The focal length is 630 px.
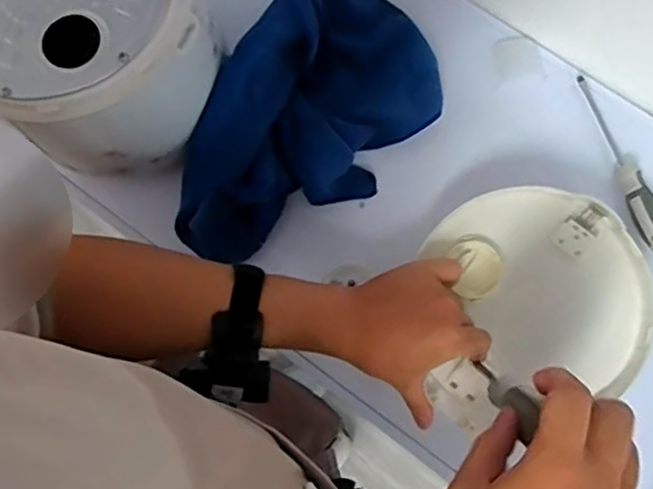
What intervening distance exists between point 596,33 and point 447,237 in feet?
0.881

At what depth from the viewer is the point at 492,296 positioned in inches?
21.93

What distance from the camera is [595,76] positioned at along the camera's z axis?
2.084ft

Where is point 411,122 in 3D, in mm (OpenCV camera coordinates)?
(81, -116, 596)

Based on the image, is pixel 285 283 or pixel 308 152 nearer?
pixel 285 283

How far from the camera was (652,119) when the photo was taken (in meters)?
0.619

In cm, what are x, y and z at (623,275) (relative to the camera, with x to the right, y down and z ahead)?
(25.6, 2.7, 53.5)

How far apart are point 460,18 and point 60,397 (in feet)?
1.819

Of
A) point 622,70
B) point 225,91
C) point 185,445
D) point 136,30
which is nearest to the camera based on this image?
point 185,445

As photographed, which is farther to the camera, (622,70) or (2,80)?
(622,70)

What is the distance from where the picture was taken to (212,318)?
0.453 meters

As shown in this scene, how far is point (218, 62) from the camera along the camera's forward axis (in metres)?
0.548

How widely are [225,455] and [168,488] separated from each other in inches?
2.25

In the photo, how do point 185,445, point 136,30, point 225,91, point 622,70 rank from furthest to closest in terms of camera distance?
point 622,70, point 225,91, point 136,30, point 185,445

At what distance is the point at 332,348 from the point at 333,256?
5.69 inches

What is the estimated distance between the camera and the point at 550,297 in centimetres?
54.9

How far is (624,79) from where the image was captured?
2.044 ft

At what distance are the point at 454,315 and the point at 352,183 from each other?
0.580 ft

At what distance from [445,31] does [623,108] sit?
19.6 centimetres

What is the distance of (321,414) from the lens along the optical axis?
63.2cm

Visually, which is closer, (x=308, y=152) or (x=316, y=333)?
(x=316, y=333)

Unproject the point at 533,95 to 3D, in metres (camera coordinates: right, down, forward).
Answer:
(0.206, -0.148, 0.618)

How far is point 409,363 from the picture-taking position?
497 millimetres
